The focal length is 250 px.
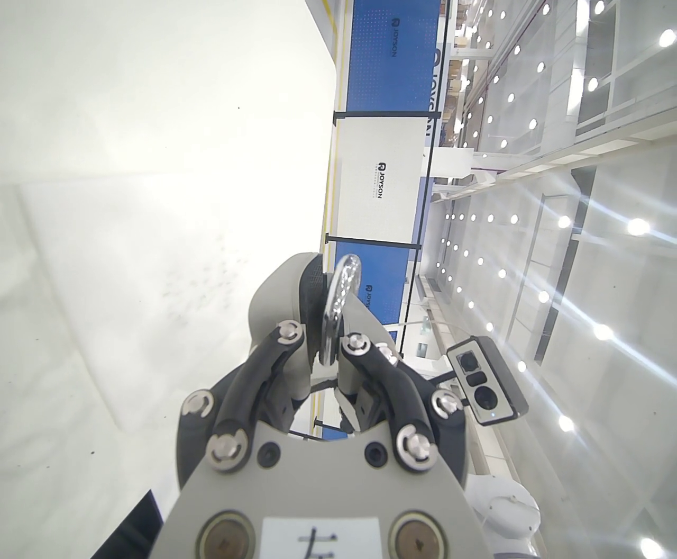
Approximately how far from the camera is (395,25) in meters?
2.354

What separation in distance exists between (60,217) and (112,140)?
0.061 metres

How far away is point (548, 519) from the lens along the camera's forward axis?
5829 millimetres

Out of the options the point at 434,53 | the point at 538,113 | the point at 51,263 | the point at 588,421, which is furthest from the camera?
the point at 538,113

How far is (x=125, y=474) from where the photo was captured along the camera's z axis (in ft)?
0.690

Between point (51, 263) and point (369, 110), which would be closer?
point (51, 263)

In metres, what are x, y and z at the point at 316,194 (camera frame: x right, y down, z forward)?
(-0.029, -0.201, 0.591)

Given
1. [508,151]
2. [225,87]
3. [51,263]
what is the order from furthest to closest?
[508,151]
[225,87]
[51,263]

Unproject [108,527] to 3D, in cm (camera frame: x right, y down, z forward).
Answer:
(-19.6, 21.9, 19.6)

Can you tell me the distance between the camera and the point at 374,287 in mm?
3245

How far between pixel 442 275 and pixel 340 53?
33.608 ft

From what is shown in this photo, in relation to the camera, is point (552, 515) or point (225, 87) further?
point (552, 515)

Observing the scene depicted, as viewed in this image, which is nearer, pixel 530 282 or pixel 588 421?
pixel 588 421

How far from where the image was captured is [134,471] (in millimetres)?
219

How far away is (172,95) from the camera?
192mm

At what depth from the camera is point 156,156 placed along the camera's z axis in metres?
0.191

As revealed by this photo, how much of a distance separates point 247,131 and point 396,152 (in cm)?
284.5

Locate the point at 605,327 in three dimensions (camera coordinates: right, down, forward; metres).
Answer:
(6.684, 1.146, 5.628)

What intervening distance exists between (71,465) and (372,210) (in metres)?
3.064

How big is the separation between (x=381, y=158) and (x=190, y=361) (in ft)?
9.824

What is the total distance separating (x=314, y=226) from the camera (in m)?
0.630

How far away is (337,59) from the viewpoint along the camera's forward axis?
2584mm

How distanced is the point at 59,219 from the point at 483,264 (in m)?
11.310
